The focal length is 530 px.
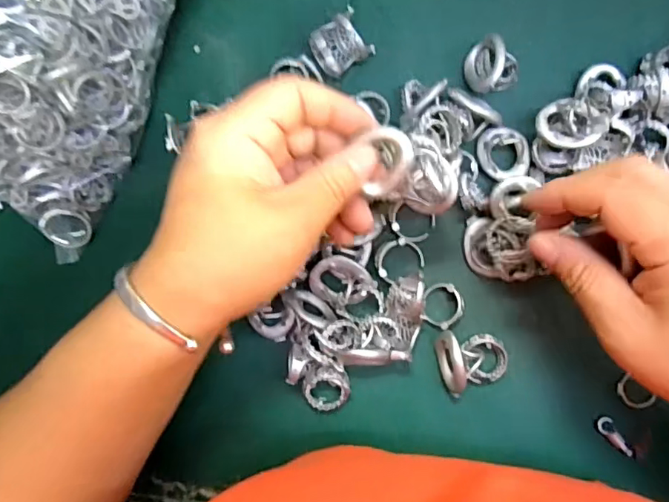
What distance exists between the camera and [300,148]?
9.53 inches

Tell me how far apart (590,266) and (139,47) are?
23.7 cm

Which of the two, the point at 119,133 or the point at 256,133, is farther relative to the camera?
the point at 119,133

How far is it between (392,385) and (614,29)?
0.246m

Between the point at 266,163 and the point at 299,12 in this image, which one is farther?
the point at 299,12

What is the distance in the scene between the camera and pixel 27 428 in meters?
0.223

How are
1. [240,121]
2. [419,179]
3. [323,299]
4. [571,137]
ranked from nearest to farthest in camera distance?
[240,121], [419,179], [571,137], [323,299]

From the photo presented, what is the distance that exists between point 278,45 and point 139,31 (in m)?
0.077

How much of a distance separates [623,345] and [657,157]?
0.127 m

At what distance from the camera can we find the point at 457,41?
0.313m

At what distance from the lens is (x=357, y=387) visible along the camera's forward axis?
309 millimetres

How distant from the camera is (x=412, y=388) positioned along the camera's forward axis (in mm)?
305

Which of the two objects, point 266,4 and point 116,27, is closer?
point 116,27

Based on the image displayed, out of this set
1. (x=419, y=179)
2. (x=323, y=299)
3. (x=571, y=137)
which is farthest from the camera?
(x=323, y=299)

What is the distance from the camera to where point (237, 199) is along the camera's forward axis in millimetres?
208

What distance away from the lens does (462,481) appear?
0.218 metres

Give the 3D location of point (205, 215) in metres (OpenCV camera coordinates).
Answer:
(-0.047, -0.013, 0.206)

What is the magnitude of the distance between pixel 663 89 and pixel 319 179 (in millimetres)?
191

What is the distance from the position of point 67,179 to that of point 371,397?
0.206m

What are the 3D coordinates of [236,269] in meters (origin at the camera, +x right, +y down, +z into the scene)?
(-0.036, 0.007, 0.209)

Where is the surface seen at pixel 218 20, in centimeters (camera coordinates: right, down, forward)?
(-6.5, -13.4, 32.6)

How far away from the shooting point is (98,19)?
0.849 ft

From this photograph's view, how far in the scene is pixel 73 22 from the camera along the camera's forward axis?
0.250 meters
